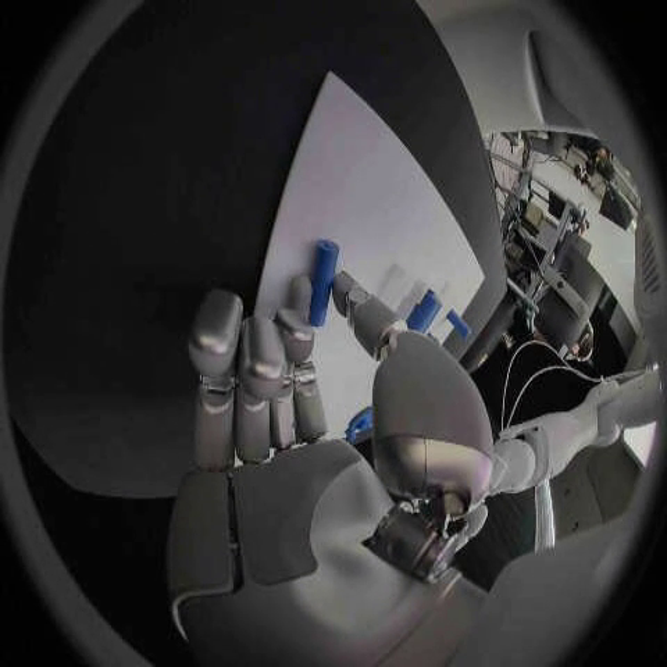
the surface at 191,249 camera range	8.6 cm
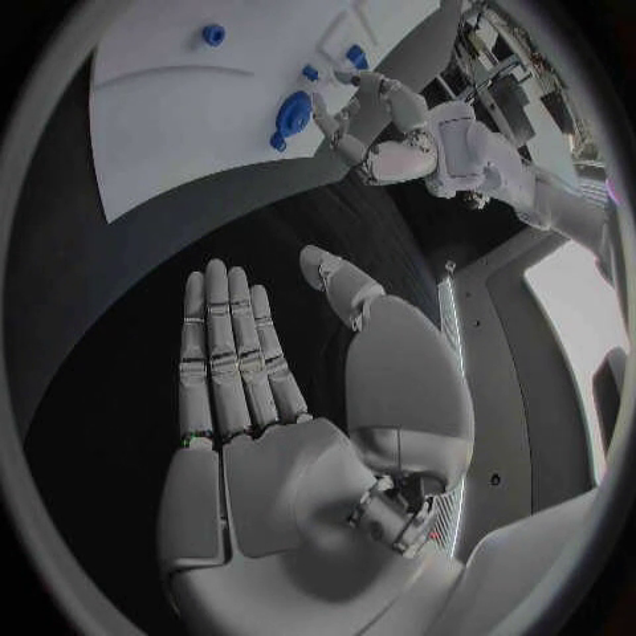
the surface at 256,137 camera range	19.1 cm
